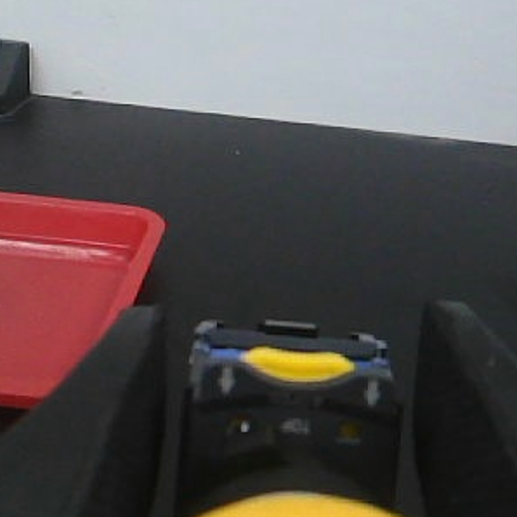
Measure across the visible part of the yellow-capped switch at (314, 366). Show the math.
Real span ≈ 1.4 cm
Endpoints: (245, 361), (352, 370)
Apparent span = √((352 - 245)² + (370 - 361)²) = 107 px
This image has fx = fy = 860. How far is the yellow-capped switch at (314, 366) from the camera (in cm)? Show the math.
Distance = focal length × real span / apparent span = 860 × 1.4 / 107 = 11.3 cm
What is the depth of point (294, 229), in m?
0.806
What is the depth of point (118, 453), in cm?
8.8
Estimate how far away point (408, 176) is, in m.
0.955
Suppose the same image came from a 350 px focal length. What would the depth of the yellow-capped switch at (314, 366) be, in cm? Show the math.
Distance = focal length × real span / apparent span = 350 × 1.4 / 107 = 4.6 cm
